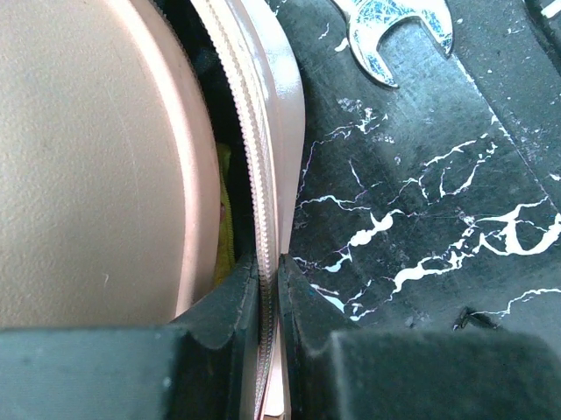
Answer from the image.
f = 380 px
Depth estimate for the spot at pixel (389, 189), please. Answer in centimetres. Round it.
Roughly 21 cm.
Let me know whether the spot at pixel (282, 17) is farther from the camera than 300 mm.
No.
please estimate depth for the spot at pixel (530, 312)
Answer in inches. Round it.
I'd estimate 8 in.
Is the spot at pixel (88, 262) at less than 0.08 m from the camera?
No.
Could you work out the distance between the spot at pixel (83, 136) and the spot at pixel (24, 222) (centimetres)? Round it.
Roughly 3 cm.
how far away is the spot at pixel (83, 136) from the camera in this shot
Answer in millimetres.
Close to 102 mm.
